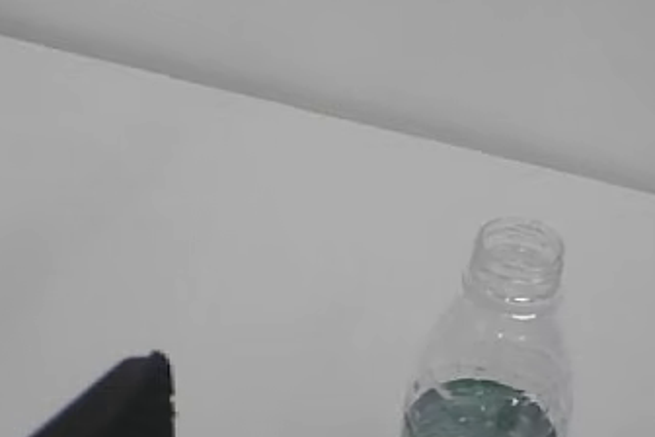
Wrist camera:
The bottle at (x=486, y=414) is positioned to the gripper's right.
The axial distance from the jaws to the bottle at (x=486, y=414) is 16.1 centimetres.
